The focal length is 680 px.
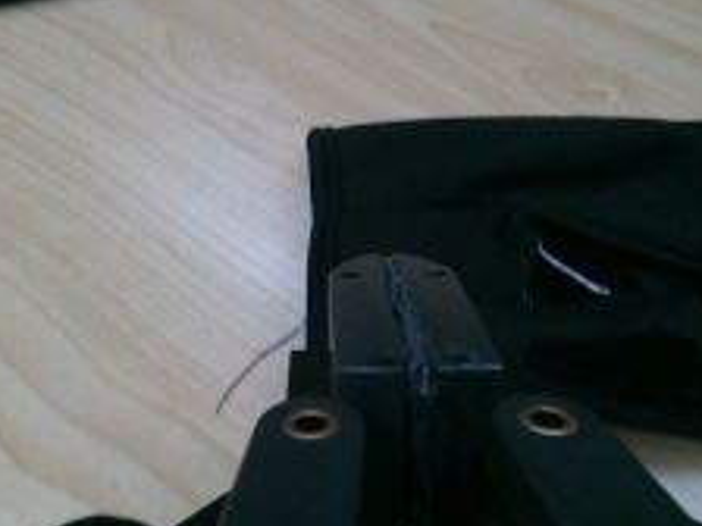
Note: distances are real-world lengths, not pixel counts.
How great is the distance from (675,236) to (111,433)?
147 mm

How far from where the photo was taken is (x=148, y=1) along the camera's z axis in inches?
10.04

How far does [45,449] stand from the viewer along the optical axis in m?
0.159

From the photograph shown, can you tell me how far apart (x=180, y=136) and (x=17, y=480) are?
0.111m

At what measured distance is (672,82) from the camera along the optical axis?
8.79 inches

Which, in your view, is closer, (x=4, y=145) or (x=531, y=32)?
(x=4, y=145)

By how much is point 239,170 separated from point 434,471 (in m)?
0.147

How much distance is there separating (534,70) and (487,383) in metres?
0.178

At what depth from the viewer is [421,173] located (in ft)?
0.604

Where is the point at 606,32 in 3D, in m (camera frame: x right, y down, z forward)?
(0.088, -0.080, 0.238)

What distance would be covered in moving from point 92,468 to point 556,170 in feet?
0.453

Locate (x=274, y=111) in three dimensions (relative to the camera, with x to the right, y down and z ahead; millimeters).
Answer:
(-25, -49, 220)

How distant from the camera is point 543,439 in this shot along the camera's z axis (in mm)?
67

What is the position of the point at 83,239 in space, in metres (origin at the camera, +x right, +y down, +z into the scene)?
(-0.077, -0.007, 0.193)

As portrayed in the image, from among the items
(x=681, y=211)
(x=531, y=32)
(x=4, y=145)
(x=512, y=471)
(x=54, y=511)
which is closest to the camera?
(x=512, y=471)

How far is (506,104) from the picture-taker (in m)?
0.220

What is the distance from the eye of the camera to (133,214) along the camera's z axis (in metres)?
0.198

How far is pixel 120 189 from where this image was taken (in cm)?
20.3

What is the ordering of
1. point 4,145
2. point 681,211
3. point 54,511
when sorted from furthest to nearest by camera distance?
point 4,145 > point 681,211 > point 54,511

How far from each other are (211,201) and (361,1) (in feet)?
0.342

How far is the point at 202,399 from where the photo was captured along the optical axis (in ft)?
0.542

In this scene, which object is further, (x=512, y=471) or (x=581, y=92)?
(x=581, y=92)

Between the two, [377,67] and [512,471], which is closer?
[512,471]
